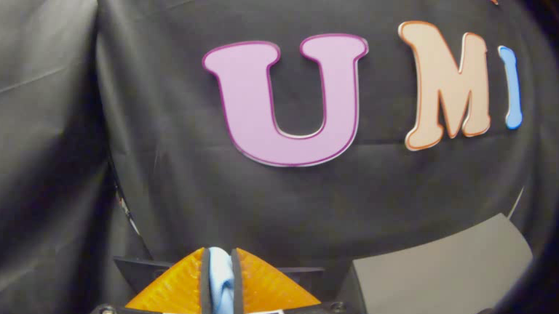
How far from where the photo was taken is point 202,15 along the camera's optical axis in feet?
1.21

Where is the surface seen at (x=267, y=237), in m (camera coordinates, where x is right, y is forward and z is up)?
(-0.023, 0.579, -0.235)

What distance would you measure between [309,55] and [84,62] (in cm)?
43.0

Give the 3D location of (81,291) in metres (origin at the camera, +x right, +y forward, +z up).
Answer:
(-0.391, 0.293, -0.343)

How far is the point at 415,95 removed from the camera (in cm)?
40.7

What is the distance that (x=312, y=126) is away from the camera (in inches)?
18.46

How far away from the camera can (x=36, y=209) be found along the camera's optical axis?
0.24 m

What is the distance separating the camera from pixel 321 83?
422 mm

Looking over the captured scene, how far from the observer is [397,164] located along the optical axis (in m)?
0.49

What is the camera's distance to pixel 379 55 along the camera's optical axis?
38.4 centimetres

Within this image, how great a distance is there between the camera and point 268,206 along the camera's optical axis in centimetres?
54.8

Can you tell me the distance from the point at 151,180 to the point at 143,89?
227 millimetres

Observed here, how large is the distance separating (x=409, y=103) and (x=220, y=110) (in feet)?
1.28

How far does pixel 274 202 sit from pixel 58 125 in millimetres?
489

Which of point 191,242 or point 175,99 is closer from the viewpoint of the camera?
point 175,99

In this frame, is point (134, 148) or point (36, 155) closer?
point (36, 155)

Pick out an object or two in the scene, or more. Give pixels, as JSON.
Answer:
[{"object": "wrinkly black cloth booth wall", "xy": [6, 123]}, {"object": "plain grey flat panel", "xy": [437, 283]}]

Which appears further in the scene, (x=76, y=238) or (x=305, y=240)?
(x=305, y=240)
